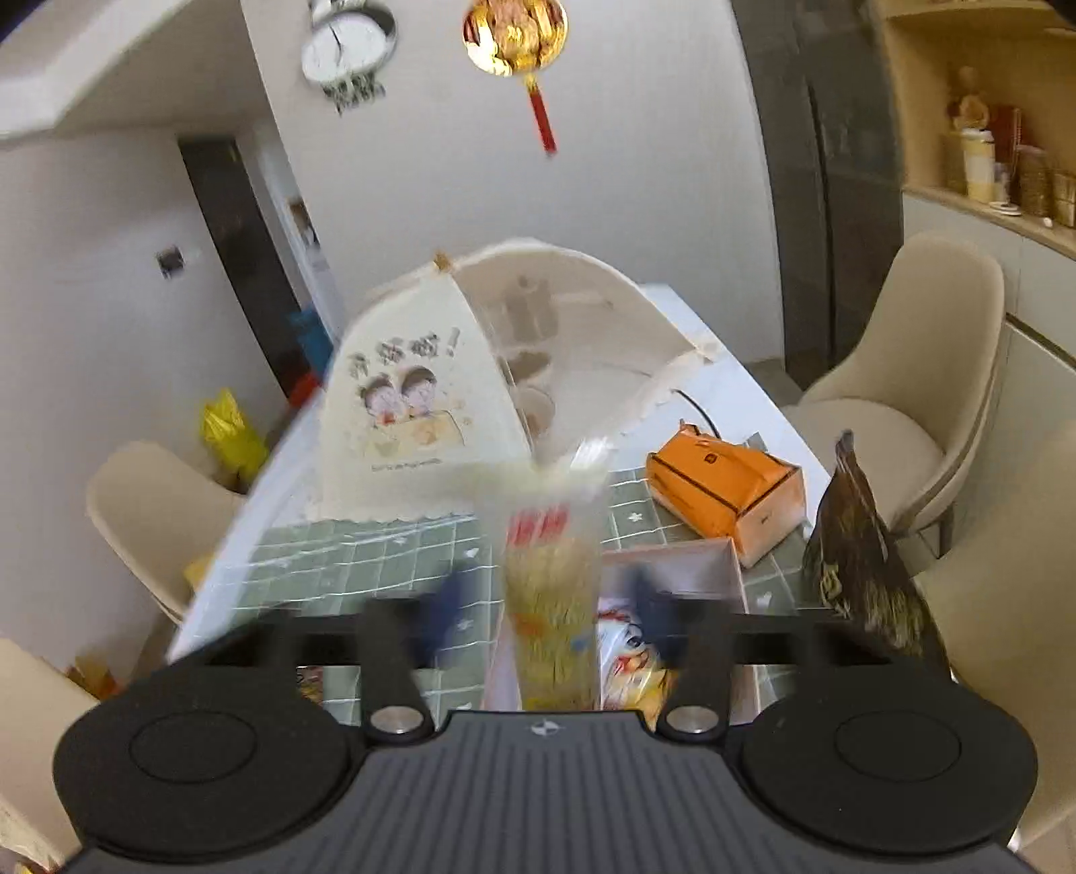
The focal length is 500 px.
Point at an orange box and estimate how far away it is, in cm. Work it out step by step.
Location: (727, 485)
Edge pixels: (694, 532), (753, 448)
Apparent size = sqrt((753 - 694)^2 + (532 - 448)^2) = 103 px
Physical size ≈ 9.6 cm
Depth = focal length * physical size / apparent size = 500 * 9.6 / 103 = 46.6 cm
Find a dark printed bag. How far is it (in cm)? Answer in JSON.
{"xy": [861, 559], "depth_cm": 27.1}
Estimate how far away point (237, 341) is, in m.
2.634
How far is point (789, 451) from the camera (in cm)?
54.7
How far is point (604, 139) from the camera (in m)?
1.540
